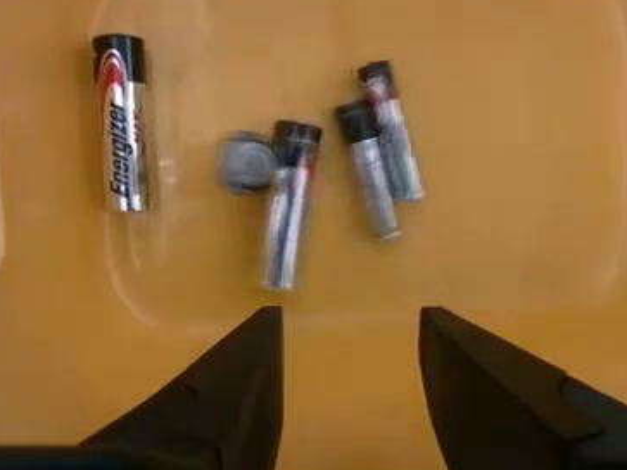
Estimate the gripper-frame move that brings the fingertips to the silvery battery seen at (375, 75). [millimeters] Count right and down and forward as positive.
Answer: (12, -44, 83)
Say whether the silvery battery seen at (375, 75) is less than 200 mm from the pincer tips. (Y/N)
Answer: Y.
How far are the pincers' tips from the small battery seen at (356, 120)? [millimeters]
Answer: 84
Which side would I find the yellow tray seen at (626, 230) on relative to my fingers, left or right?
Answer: right
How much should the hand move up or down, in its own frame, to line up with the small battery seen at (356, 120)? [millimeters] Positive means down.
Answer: -31
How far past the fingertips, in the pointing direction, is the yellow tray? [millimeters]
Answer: 85
